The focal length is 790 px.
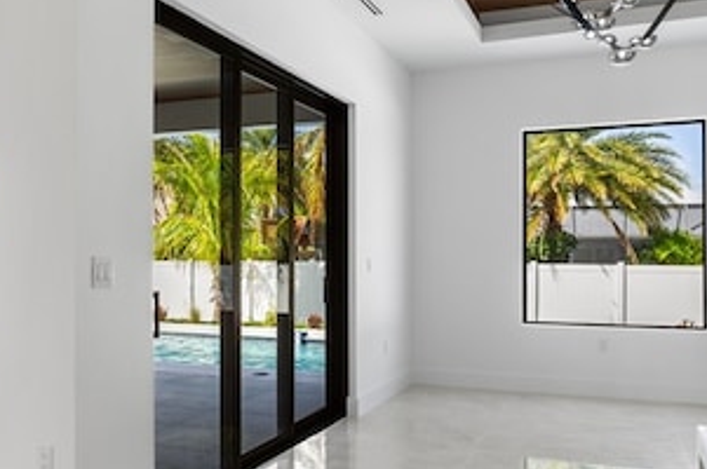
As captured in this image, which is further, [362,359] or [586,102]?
[586,102]

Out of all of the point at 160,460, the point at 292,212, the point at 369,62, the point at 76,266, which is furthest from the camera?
the point at 369,62

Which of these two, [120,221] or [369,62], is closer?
[120,221]

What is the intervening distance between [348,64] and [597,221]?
10.3ft

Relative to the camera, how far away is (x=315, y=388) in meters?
5.67

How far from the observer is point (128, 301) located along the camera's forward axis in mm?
3250

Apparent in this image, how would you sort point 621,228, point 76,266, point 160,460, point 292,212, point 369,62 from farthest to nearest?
point 621,228
point 369,62
point 292,212
point 160,460
point 76,266

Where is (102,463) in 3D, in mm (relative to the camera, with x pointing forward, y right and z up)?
(3020, -1001, -911)

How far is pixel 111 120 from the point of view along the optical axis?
3.15m

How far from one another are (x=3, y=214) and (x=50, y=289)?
385 millimetres

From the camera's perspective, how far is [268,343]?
4.88 metres

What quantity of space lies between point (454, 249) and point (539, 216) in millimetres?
867

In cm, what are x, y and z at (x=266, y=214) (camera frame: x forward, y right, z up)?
(496, -56, 12)

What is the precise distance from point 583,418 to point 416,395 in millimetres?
1451

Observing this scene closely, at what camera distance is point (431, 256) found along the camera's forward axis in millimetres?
7617

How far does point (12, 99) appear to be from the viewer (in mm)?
3025

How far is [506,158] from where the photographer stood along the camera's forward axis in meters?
7.43

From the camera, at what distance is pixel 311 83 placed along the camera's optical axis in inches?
210

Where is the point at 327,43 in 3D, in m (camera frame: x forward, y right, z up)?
(5.55, -0.20, 1.33)

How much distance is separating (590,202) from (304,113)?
3420mm

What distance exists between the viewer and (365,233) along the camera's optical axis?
245 inches

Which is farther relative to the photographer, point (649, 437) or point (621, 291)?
point (621, 291)

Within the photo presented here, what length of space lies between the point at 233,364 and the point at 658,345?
423cm
